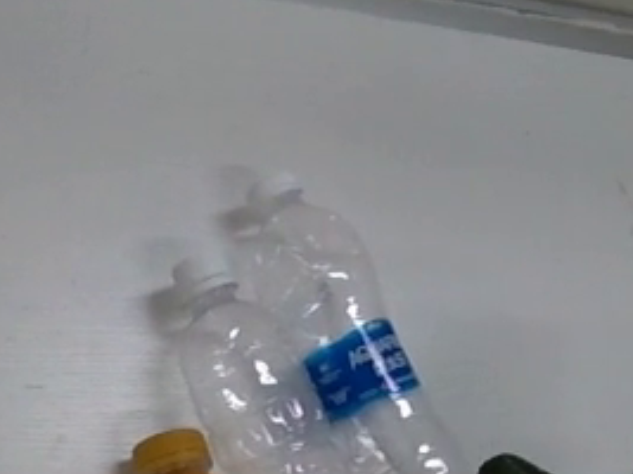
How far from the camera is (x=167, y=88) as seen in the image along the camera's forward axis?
1.912 feet

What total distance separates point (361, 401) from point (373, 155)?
0.636 ft

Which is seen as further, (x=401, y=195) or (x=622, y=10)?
(x=622, y=10)

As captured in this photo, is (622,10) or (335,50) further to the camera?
(622,10)

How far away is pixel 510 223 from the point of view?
660 millimetres

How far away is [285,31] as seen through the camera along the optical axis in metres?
0.641

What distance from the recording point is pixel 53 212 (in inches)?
20.37

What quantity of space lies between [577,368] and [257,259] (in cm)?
23.6

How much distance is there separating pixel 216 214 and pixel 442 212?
6.36 inches

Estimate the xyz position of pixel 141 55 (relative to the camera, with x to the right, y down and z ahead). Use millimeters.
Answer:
(-109, -110, 584)

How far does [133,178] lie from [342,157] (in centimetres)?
14.3

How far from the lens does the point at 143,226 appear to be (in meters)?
0.538

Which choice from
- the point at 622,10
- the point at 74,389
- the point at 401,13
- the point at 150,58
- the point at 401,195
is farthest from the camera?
the point at 622,10

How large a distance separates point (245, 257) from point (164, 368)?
0.089m

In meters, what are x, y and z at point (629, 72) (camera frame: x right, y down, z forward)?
(0.243, -0.126, 0.775)

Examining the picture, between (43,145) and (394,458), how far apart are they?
0.269 meters

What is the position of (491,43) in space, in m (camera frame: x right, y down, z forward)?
(0.126, -0.139, 0.721)

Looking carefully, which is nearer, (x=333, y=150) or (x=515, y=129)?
(x=333, y=150)

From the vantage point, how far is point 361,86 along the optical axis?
2.133 ft

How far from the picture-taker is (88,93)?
55.7 centimetres

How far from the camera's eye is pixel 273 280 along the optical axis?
1.817 ft

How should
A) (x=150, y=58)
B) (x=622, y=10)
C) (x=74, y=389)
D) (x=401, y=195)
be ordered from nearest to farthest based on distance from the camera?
1. (x=74, y=389)
2. (x=150, y=58)
3. (x=401, y=195)
4. (x=622, y=10)

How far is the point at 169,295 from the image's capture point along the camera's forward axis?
0.528 meters
